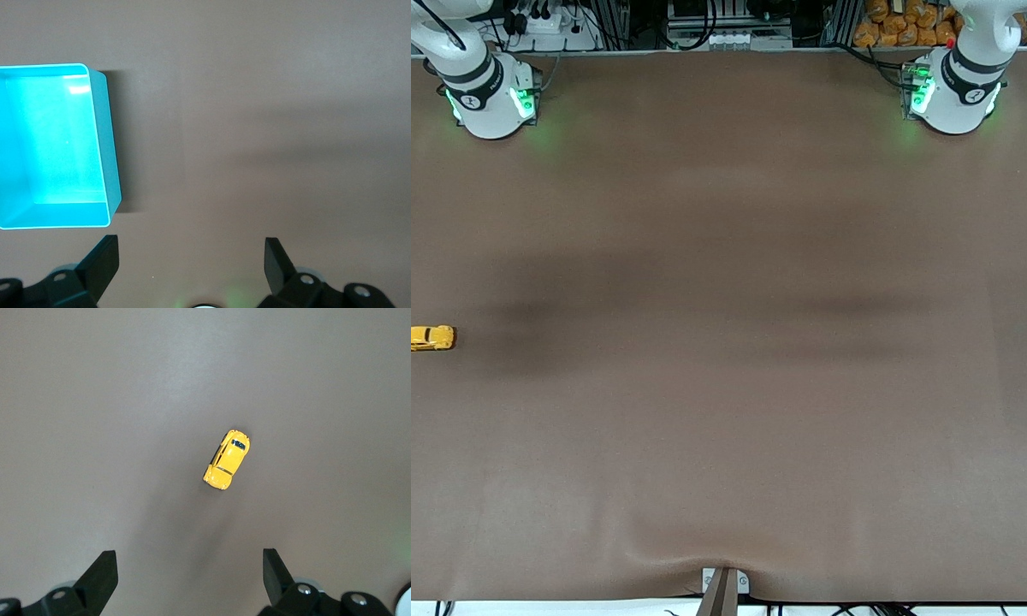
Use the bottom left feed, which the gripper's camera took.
<question>Sideways adjustment for the car at <227, 460>? Reply in plain English.</question>
<answer>Seen from the wrist camera, the car at <227, 460> is offset from the fingertips by 46 mm to the right.</answer>
<question>In the camera on the hand, the car at <227, 460> is how much up or down from the gripper center line? Reply in plain English.</question>
<answer>According to the wrist camera, the car at <227, 460> sits relative to the claw's center line at 36 mm up.</answer>
